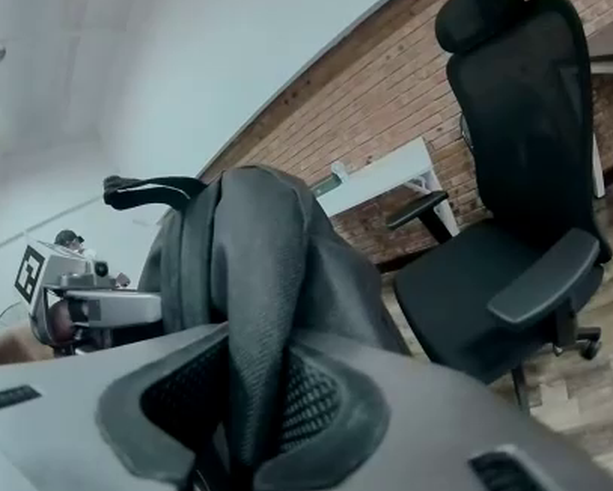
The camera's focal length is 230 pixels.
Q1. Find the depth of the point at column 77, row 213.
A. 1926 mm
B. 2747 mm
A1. A.

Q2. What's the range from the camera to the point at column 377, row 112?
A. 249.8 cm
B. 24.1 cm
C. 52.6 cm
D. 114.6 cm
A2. D.

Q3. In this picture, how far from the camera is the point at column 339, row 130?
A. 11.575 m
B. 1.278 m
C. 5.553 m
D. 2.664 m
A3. B.

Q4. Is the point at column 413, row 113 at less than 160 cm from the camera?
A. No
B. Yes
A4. B.

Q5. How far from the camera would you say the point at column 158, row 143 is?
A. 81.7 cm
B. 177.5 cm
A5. B.

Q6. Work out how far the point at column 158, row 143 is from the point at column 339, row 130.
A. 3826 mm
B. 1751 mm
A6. B.

